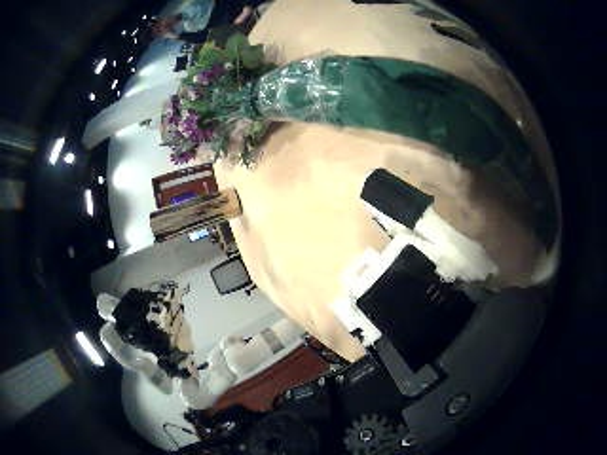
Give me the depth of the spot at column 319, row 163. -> About 15.3 cm.
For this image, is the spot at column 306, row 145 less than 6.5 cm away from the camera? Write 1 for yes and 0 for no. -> 0
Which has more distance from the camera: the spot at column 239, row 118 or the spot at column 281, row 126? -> The spot at column 281, row 126.
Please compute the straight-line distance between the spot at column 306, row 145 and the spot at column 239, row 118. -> About 8.0 cm.
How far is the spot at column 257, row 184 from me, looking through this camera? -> About 30.0 cm.
